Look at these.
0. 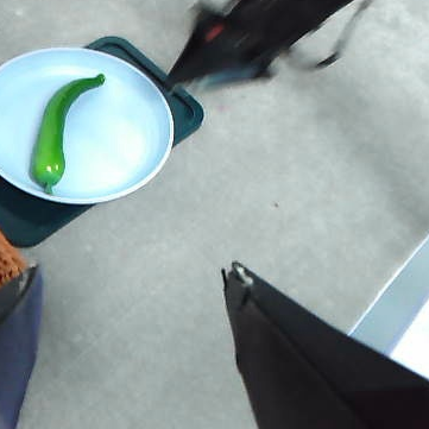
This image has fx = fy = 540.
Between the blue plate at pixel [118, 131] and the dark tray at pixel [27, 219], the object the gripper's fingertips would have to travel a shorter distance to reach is the dark tray.
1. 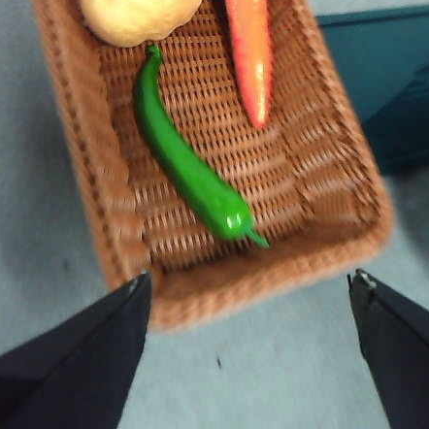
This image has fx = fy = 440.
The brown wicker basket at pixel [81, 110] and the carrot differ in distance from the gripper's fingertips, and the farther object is the carrot.
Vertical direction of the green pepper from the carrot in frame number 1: down
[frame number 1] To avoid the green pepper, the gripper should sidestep right.
